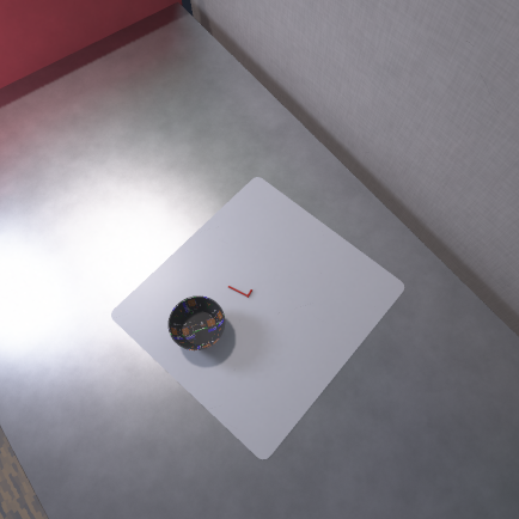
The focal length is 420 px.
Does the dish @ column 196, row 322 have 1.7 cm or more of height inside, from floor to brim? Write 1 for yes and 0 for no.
1

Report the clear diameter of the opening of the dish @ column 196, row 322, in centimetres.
9.6

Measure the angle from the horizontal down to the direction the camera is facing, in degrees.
65

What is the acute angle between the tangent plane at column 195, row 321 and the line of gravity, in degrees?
89

